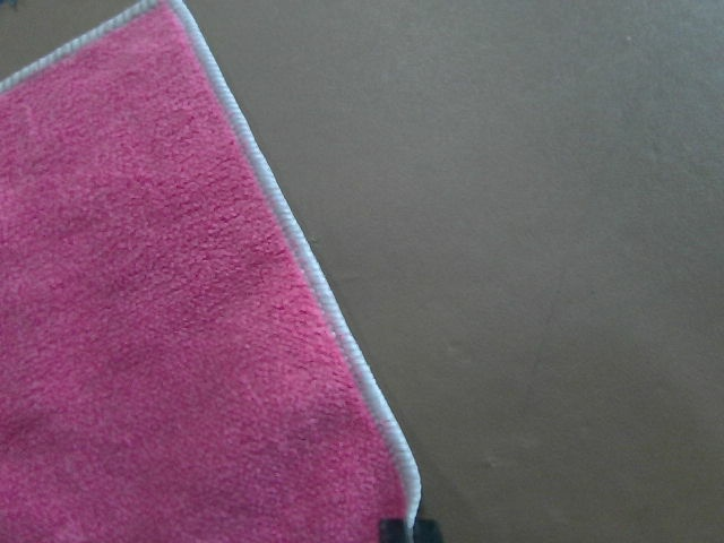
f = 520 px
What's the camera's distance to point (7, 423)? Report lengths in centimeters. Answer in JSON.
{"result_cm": 18.5}
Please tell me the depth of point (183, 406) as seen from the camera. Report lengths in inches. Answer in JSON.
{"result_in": 7.0}
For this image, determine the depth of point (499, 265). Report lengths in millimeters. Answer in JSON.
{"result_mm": 172}
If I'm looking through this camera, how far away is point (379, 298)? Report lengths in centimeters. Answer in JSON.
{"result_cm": 17.7}
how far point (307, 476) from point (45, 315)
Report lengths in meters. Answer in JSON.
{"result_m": 0.113}
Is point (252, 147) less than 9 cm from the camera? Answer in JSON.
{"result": false}
